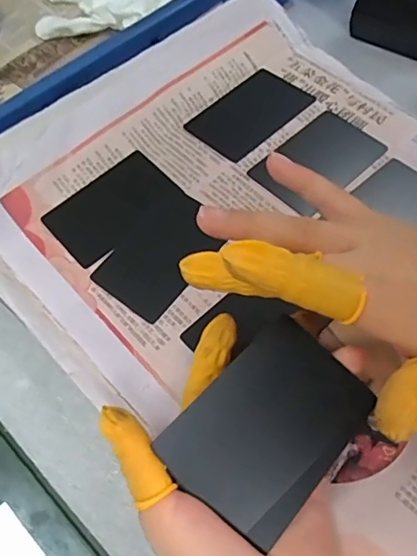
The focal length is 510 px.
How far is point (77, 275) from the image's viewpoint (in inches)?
12.44

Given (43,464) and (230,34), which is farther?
(230,34)

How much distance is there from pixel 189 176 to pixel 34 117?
114 mm

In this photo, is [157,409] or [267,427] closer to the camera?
[157,409]

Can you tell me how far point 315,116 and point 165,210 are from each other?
129 millimetres

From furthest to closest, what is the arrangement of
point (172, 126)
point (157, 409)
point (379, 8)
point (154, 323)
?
1. point (379, 8)
2. point (172, 126)
3. point (154, 323)
4. point (157, 409)

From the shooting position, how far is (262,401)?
306 mm

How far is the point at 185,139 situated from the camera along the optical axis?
0.366 m

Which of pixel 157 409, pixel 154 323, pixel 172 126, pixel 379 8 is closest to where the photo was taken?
pixel 157 409

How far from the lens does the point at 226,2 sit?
40.5 cm

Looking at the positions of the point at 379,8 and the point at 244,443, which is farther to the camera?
the point at 379,8

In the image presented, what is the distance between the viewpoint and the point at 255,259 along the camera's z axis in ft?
0.612

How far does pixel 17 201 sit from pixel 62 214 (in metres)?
0.030

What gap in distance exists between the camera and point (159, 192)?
348 mm

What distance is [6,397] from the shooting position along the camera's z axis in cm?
31.5

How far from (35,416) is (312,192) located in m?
0.214

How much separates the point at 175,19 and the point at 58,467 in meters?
0.329

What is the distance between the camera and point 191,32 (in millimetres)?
393

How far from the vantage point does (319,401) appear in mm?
302

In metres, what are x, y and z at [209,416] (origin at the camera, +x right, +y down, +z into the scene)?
(0.000, 0.085, 0.303)

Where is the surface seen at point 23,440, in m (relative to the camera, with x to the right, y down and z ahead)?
(-0.116, 0.102, 0.301)

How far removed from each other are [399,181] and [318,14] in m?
0.223

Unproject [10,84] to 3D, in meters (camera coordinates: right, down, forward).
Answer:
(-0.176, -0.170, 0.448)
